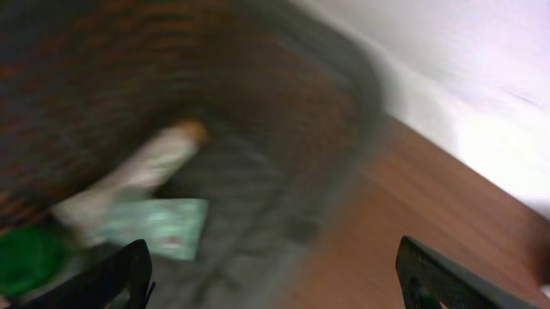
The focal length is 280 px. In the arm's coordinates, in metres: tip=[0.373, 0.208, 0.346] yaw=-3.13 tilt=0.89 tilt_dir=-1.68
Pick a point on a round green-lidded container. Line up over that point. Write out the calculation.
Round green-lidded container: pixel (31, 247)
Where the gripper would land: (241, 273)
Gap right in the image ≈ -0.229 m
Gap up in the image ≈ 0.022 m
Image right, in the arm's axes = (cos(yaw), sin(yaw)) = (cos(-3.13), sin(-3.13)) = (-1.000, -0.012)
Image up, in the arm's axes = (-sin(yaw), cos(yaw)) = (0.012, -1.000)
Move = gap right * image right + gap up * image up = -0.229 * (-1.000, -0.012) + 0.022 * (0.012, -1.000) = (0.229, -0.019) m
Goal = tip + move = (0.373, 0.208) + (0.229, -0.019) = (0.602, 0.189) m
Distance to move = sqrt(0.229^2 + (-0.019)^2) = 0.230 m
Already lined up (within 0.02 m)? 0.230 >= 0.02, so no
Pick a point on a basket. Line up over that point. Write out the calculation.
Basket: pixel (117, 65)
Where the gripper would land: (241, 273)
Gap right in the image ≈ -0.159 m
Gap up in the image ≈ 0.216 m
Image right, in the arm's axes = (cos(yaw), sin(yaw)) = (cos(-3.13), sin(-3.13)) = (-1.000, -0.012)
Image up, in the arm's axes = (-sin(yaw), cos(yaw)) = (0.012, -1.000)
Move = gap right * image right + gap up * image up = -0.159 * (-1.000, -0.012) + 0.216 * (0.012, -1.000) = (0.162, -0.214) m
Goal = tip + move = (0.373, 0.208) + (0.162, -0.214) = (0.535, -0.006) m
Distance to move = sqrt(0.162^2 + (-0.214)^2) = 0.268 m
Already lined up (within 0.02 m)? 0.268 >= 0.02, so no
